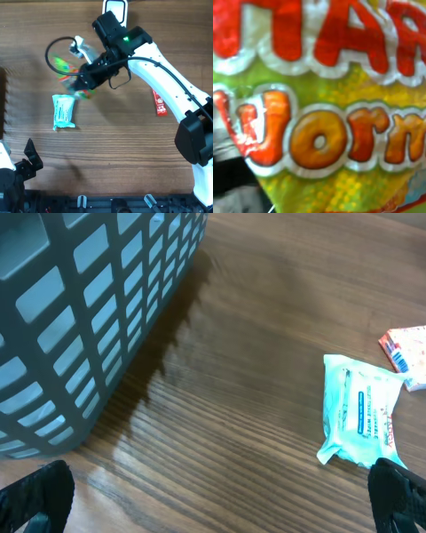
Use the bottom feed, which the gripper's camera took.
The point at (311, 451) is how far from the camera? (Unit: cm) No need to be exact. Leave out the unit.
27

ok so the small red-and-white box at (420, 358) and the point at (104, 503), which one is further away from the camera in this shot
small red-and-white box at (420, 358)

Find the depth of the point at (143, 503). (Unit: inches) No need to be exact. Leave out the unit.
9

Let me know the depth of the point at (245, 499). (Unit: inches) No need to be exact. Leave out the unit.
10

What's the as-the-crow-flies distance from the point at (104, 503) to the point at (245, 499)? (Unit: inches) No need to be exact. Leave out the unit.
5

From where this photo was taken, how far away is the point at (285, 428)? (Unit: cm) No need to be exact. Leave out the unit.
28

